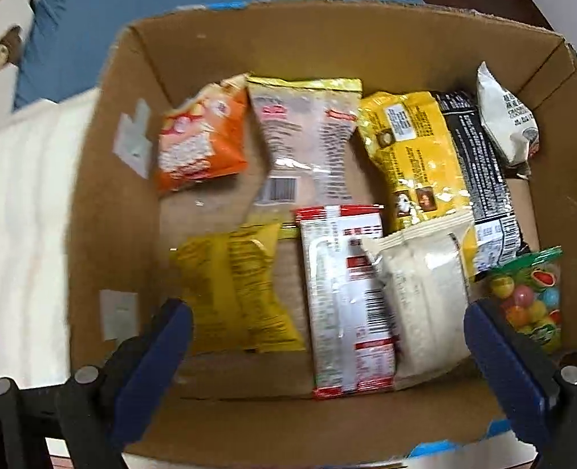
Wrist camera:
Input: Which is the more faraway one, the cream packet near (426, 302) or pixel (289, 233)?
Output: That would be pixel (289, 233).
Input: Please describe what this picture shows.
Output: The picture shows an open cardboard box, viewed from above, containing several packets in various colours, with dark gripper fingers visible at the lower corners.
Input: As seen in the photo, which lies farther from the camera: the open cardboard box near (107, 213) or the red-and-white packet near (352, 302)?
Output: I think the red-and-white packet.
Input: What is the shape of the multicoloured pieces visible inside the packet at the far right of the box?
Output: Round, like small balls
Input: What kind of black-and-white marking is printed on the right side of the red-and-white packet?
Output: A striped barcode
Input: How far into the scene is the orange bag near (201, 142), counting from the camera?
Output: Roughly 21.6 cm from the viewpoint.
